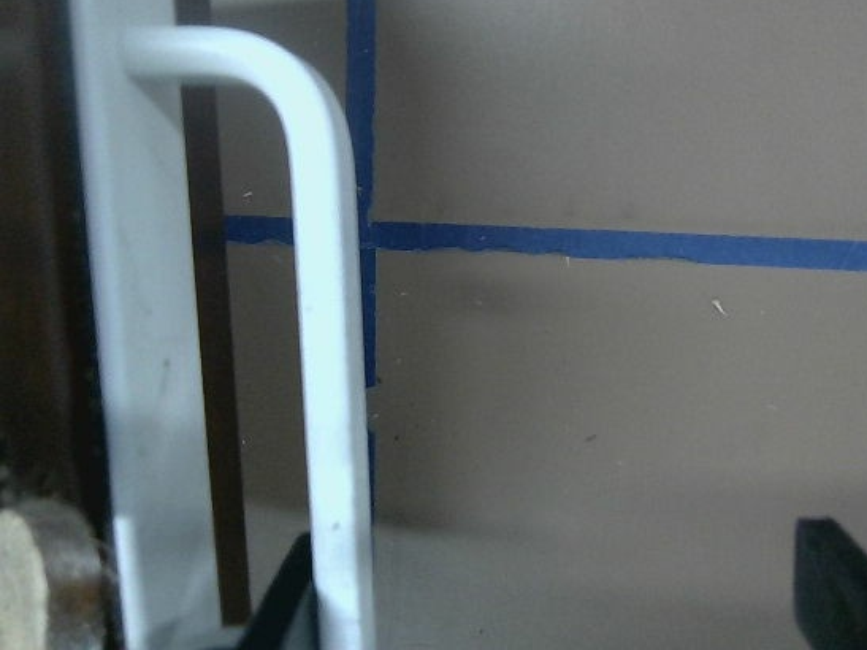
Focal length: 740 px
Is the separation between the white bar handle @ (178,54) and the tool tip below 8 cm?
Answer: No.
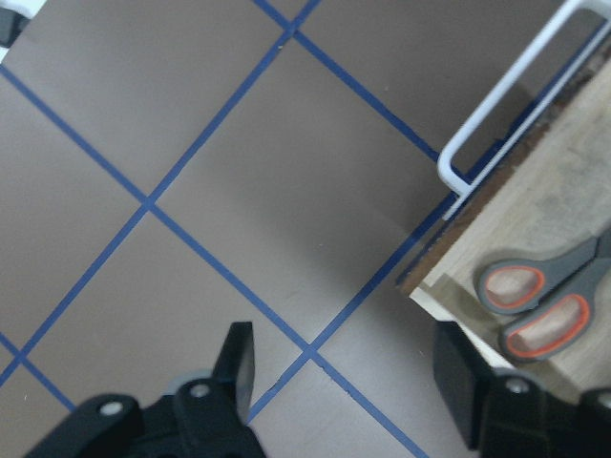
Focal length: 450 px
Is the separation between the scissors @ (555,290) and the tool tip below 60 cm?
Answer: Yes.
